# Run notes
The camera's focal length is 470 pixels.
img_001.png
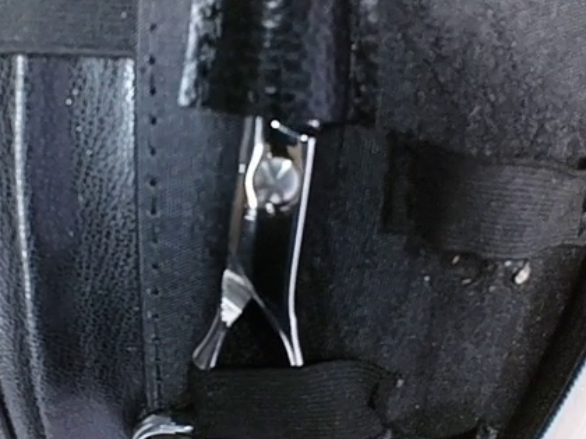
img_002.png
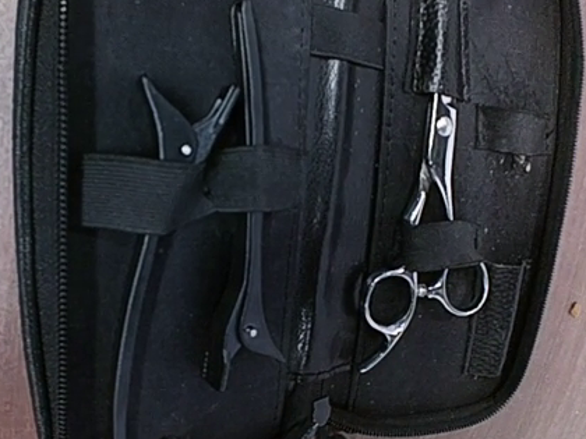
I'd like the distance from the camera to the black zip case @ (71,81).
around 10.2 centimeters
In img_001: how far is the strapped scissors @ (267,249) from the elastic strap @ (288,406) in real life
around 3.0 centimeters
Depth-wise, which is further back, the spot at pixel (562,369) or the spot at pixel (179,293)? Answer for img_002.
the spot at pixel (562,369)
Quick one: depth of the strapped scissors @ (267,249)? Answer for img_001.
around 7.8 centimeters
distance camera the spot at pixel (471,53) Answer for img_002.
around 16.8 centimeters
